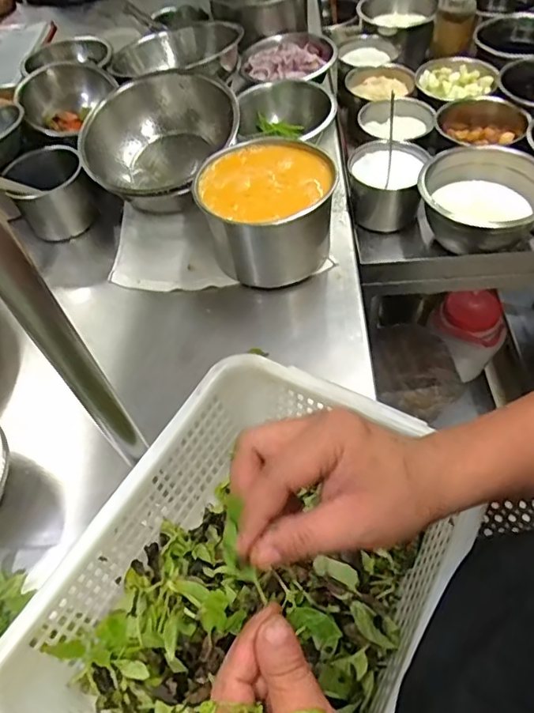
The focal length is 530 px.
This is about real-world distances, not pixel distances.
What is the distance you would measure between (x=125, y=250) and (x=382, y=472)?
1.931ft

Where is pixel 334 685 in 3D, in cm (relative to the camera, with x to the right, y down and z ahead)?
(4.6, 22.3, 35.7)

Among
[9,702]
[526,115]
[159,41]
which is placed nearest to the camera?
[9,702]

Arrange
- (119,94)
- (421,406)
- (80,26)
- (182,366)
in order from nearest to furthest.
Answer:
1. (182,366)
2. (119,94)
3. (421,406)
4. (80,26)

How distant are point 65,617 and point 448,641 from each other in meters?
0.290

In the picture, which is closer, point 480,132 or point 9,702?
point 9,702

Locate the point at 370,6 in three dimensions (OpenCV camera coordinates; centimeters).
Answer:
(21.1, -71.0, 107.0)

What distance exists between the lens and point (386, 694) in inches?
13.97

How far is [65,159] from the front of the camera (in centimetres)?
78.5

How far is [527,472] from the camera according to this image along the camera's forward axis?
318mm

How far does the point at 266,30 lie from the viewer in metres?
0.987

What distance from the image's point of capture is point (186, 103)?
78.8cm

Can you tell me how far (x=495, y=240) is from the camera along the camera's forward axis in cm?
69.5

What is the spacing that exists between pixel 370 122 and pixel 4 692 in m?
0.877

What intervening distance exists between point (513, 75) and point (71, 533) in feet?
3.124

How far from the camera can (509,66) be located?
0.870 meters

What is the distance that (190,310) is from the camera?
2.266ft

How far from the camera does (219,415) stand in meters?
0.517

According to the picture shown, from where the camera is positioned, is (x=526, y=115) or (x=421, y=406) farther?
(x=421, y=406)

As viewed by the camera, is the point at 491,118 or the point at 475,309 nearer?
the point at 491,118

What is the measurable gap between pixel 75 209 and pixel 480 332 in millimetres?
870

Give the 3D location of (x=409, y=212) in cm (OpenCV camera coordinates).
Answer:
(21.1, -21.3, 77.9)

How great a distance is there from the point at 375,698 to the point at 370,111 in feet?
2.673
